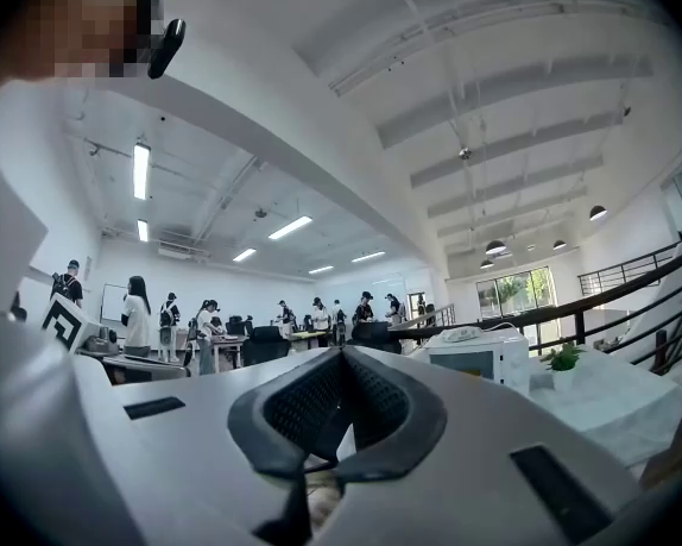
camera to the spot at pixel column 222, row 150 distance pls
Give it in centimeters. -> 202.0 cm.
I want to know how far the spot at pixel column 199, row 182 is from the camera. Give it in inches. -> 98.5 in.
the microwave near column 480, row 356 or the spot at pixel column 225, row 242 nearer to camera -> The microwave near column 480, row 356.
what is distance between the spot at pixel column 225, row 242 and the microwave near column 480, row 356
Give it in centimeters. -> 649.4 cm.
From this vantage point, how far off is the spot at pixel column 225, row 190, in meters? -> 2.765 m.
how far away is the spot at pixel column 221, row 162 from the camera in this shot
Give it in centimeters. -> 222.3 cm.
